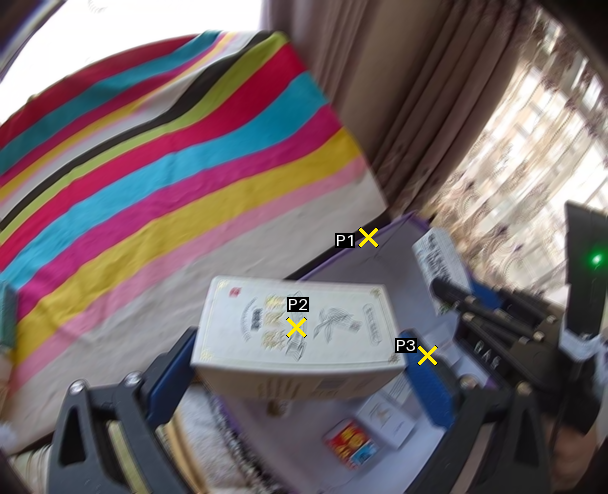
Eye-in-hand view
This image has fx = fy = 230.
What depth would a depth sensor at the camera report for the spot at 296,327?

10.1 cm.

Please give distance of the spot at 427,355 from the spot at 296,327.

5.9 cm.

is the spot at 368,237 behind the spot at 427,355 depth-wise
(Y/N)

Y.

